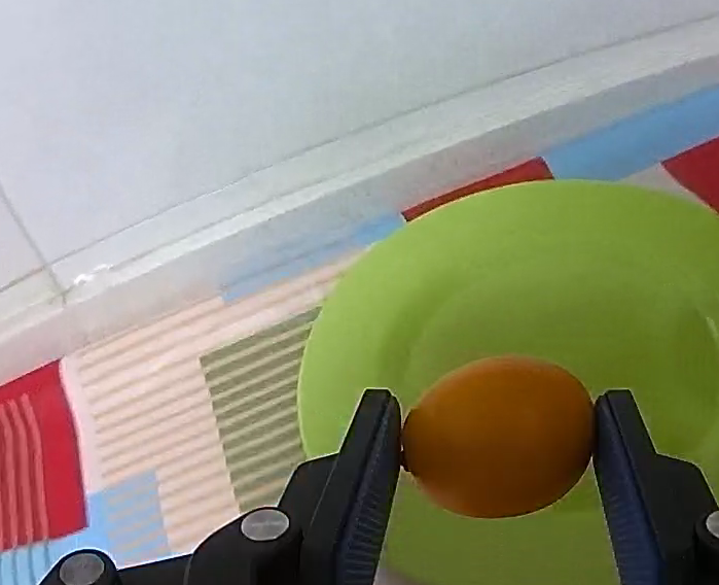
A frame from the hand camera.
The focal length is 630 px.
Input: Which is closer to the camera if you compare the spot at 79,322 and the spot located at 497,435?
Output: spot located at 497,435
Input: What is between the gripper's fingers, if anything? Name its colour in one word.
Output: Orange
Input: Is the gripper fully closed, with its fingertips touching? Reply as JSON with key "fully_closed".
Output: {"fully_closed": false}
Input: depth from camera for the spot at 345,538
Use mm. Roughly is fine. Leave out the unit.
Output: 85
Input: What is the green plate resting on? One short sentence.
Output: The green plate is on a colourful patterned cloth or mat.
